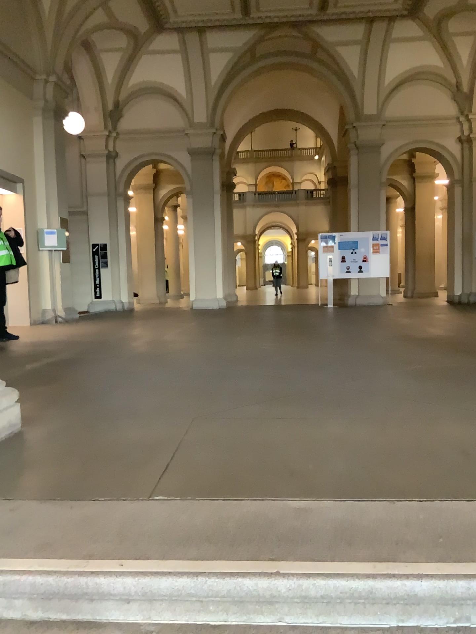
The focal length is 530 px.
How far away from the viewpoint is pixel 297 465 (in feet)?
6.59

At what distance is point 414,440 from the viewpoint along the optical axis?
7.40ft

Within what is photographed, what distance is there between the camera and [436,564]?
131 centimetres

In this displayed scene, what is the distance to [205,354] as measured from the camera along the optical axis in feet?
15.8

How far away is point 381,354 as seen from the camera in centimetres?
456

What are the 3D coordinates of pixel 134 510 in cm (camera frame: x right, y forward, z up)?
(-32, 163, -62)

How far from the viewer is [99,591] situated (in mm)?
1343

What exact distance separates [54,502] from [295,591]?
32.9 inches

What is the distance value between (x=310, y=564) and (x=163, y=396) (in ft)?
6.68

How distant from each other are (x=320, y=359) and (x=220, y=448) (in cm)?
230

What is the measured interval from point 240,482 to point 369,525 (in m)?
0.49

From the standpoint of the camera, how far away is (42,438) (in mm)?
2416

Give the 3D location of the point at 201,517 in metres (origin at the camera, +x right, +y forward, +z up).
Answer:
(-0.11, 1.58, -0.62)

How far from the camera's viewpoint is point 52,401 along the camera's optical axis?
3158 mm

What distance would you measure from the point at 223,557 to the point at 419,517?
604mm

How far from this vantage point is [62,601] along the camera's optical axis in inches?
53.7

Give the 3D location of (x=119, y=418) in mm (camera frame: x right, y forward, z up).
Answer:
(-613, 2746, -564)
